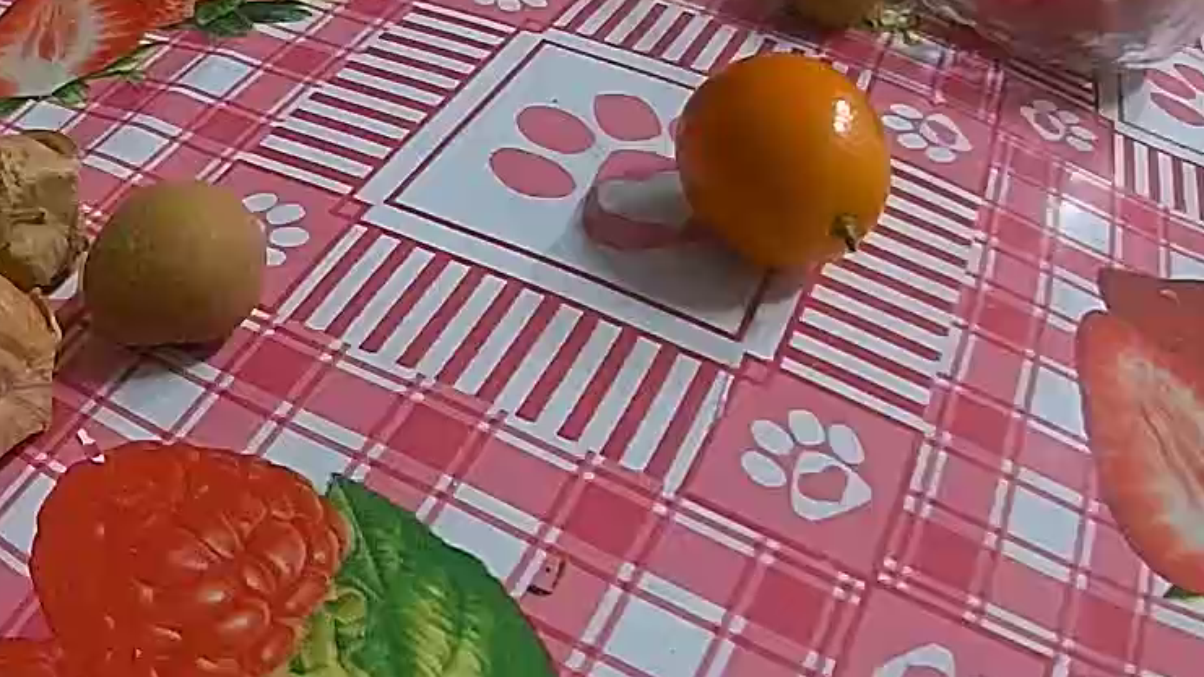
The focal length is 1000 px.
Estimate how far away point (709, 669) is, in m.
0.119
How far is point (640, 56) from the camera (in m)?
0.196
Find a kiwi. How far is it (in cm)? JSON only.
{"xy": [176, 263], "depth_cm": 13.6}
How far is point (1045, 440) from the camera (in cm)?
13.9
